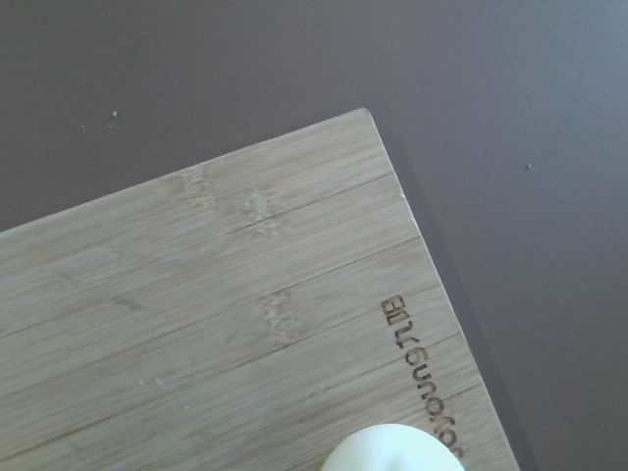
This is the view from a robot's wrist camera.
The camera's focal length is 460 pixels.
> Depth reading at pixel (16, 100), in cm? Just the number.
21.3
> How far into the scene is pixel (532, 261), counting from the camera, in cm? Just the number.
22.3
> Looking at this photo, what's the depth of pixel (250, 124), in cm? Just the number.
22.1
